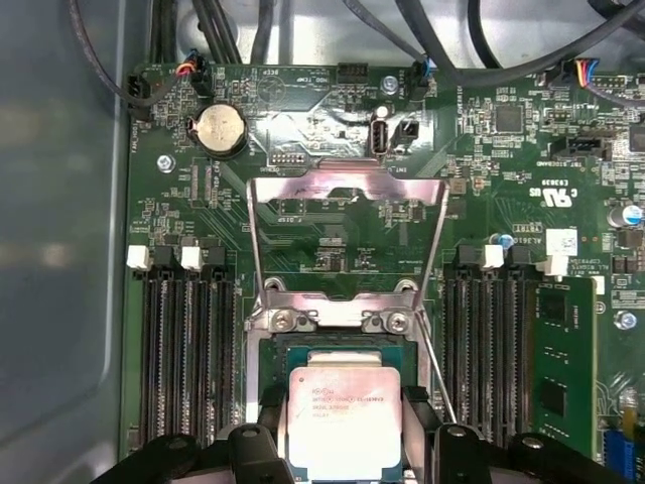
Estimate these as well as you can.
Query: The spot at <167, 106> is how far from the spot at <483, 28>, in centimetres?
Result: 14.9 cm
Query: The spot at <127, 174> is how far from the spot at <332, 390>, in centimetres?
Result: 12.2 cm
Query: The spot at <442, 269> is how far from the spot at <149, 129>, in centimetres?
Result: 13.8 cm
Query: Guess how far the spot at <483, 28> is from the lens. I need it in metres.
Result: 0.186 m
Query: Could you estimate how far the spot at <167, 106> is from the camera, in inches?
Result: 6.7 in
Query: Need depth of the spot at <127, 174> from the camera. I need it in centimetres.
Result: 16.9 cm
